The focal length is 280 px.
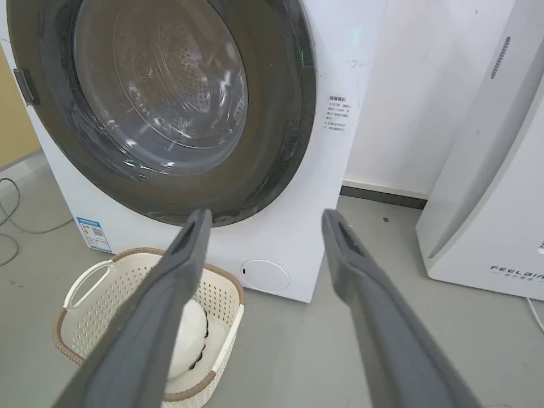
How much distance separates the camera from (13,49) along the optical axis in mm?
406

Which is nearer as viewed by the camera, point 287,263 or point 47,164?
point 287,263

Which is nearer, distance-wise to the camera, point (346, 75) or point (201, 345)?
point (346, 75)

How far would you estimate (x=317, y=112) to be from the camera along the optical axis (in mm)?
388

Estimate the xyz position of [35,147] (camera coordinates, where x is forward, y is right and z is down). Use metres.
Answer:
(1.052, -0.946, -0.228)

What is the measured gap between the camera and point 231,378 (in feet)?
1.773

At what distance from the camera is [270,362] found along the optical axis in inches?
22.51

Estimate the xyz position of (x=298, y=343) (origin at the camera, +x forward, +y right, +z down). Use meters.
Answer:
(0.609, 0.058, 0.302)

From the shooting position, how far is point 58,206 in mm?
919

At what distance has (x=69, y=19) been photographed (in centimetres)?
38.8

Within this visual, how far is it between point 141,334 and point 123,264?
1.936 feet

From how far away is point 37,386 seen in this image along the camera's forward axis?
1.620 ft

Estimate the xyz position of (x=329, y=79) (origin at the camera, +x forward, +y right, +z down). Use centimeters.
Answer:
(35.9, 7.4, -16.1)

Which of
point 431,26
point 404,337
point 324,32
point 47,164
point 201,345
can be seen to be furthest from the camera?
point 47,164

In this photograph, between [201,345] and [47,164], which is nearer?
[201,345]

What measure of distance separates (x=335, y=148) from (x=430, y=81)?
0.563m

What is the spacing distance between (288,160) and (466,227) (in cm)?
48.9

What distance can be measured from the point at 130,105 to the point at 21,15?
0.618ft

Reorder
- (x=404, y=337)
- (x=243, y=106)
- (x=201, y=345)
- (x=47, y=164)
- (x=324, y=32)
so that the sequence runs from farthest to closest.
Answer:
(x=47, y=164) → (x=201, y=345) → (x=243, y=106) → (x=324, y=32) → (x=404, y=337)

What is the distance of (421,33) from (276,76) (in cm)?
60.4

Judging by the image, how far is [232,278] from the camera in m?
0.539

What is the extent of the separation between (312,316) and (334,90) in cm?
50.8

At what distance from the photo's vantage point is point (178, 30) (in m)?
0.390
